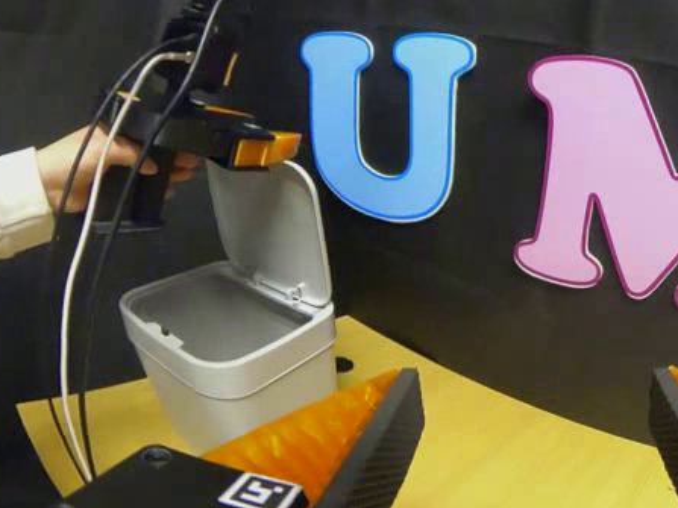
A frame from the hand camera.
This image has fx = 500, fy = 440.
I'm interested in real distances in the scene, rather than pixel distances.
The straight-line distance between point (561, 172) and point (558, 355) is 30.4cm.
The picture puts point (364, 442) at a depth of 11.6cm.
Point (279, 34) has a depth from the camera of 80.4cm.
